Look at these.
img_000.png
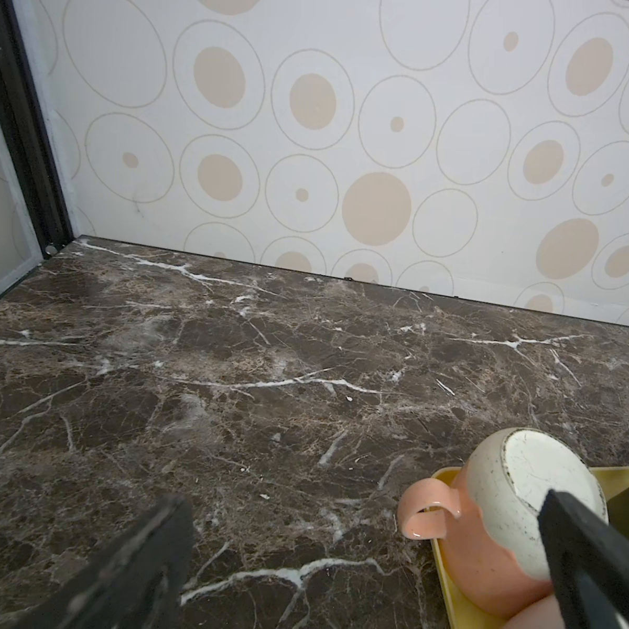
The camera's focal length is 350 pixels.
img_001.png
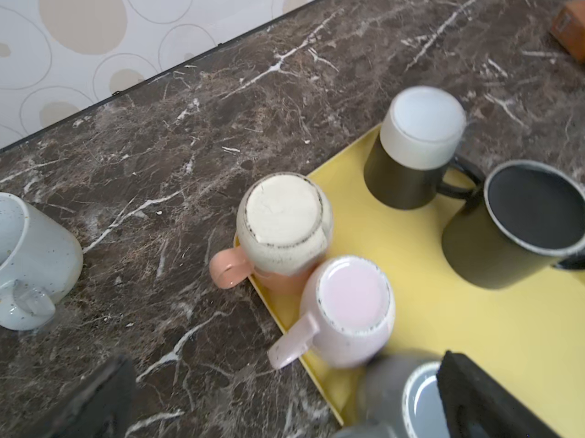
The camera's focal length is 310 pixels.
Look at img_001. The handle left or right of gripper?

left

